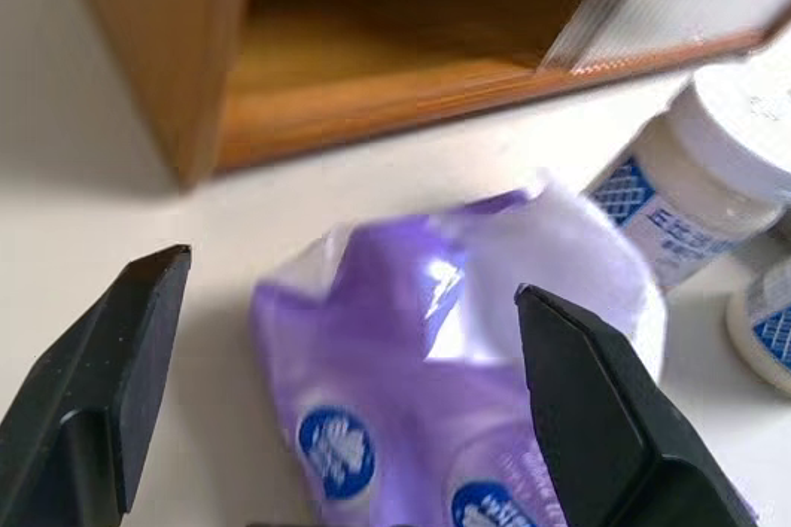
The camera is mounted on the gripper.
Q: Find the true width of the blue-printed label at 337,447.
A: 0.015 metres
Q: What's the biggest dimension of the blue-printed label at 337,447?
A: 0.023 metres
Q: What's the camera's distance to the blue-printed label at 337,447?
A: 0.143 metres
